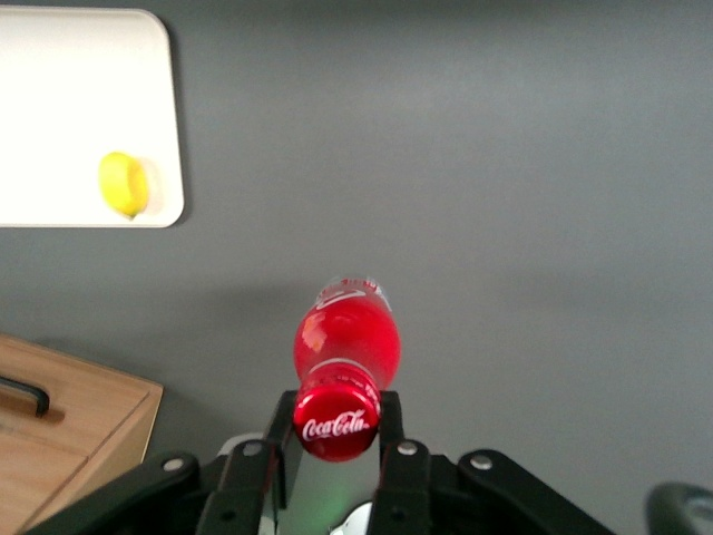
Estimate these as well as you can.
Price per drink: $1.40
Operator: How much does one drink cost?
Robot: $1.40
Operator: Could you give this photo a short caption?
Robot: Robot gripper at a Coca-Cola bottle
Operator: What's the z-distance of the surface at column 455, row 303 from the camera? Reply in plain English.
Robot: It's roughly 63.2 cm from the lens.
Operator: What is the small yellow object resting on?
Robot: A white tray
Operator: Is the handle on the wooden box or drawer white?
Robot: No, the handle is black.
